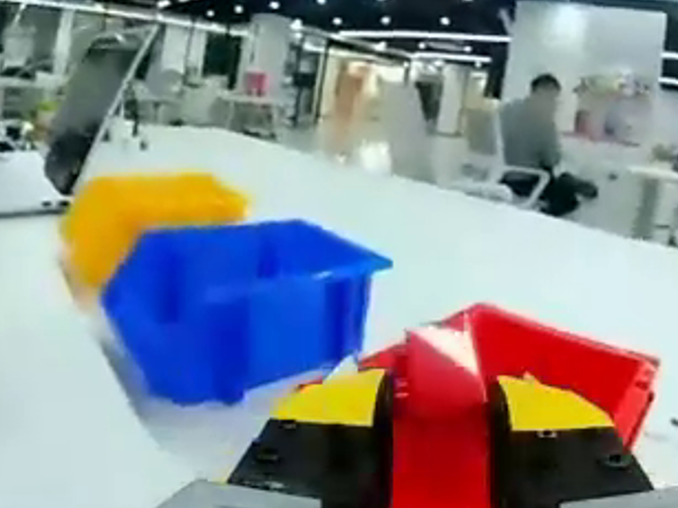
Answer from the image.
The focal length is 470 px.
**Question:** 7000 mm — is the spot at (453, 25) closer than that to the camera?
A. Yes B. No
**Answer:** A.

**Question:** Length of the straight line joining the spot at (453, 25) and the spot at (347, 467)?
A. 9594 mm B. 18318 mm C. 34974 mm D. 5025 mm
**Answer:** D.

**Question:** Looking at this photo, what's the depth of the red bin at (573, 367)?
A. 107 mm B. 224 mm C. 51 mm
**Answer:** B.

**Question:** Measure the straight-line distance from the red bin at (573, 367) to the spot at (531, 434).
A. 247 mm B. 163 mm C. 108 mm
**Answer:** B.

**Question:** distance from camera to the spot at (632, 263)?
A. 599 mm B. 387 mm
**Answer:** A.

